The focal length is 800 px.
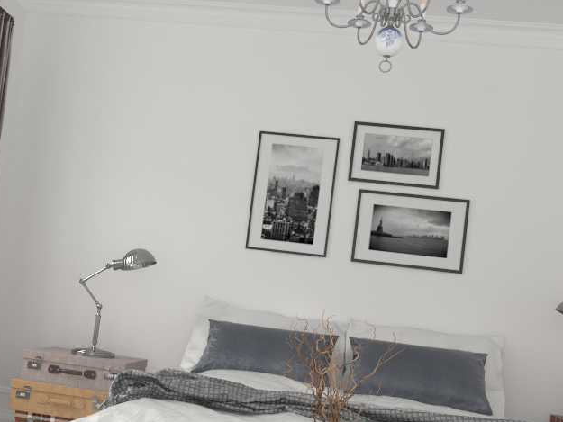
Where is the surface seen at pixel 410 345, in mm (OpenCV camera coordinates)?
(766, 806, 4767)

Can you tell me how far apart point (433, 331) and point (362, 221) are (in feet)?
2.83

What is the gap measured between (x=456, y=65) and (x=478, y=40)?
21 centimetres

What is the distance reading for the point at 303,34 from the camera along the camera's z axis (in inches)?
219

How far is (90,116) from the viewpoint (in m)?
5.63

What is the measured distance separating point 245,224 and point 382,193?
0.94 m

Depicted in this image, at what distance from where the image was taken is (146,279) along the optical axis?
543cm

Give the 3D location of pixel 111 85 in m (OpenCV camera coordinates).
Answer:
(-1.20, -0.88, 5.65)

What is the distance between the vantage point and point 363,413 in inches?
134

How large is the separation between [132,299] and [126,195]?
72 centimetres

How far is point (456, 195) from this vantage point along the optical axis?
533 cm

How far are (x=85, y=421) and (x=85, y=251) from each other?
8.44ft

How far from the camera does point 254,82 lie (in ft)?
18.2

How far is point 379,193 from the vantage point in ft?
17.6

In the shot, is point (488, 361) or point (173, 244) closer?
point (488, 361)

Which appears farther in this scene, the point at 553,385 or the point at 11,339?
the point at 11,339

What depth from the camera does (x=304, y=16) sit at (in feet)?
18.2

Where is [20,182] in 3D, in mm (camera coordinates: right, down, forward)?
(-1856, -206, 5607)

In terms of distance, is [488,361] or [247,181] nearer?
[488,361]

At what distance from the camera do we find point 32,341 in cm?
544

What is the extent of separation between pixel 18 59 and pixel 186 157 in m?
1.43
